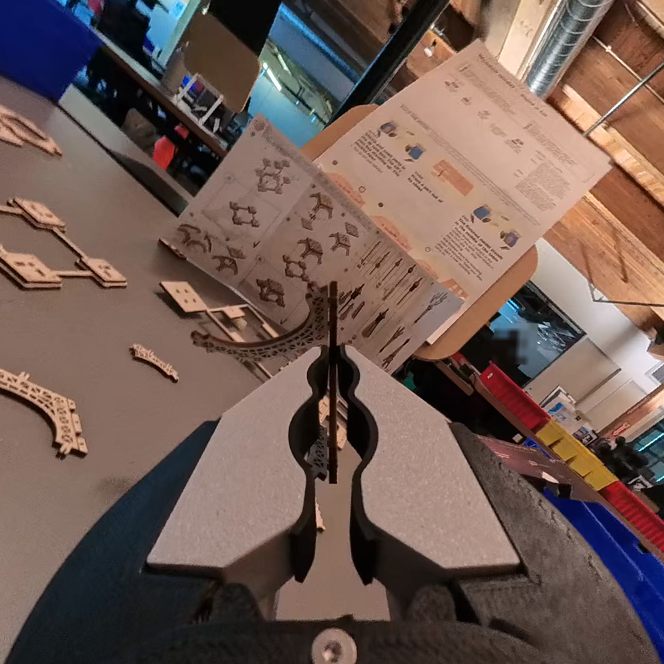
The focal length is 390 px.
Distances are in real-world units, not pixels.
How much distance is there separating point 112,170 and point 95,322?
356mm

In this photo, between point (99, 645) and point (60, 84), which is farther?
point (60, 84)

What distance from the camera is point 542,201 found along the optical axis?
0.564 metres

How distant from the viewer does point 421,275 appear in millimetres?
457

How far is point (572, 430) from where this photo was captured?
200.7 centimetres

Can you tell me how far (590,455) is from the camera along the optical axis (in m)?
1.680

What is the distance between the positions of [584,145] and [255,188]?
1.744 ft

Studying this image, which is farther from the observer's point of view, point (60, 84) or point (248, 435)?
point (60, 84)

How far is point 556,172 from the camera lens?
59.4 cm

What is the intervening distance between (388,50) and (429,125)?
1.228 feet

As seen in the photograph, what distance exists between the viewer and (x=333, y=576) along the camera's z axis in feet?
0.640

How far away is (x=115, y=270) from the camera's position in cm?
30.8

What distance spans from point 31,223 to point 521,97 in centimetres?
67.9

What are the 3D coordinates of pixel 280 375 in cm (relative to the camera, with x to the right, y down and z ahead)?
(-1.5, 1.4, 11.1)

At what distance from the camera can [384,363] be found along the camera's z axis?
0.428m

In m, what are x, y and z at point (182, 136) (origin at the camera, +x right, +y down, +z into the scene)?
(-0.732, -0.928, 2.053)

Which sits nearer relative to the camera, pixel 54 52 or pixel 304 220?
pixel 304 220
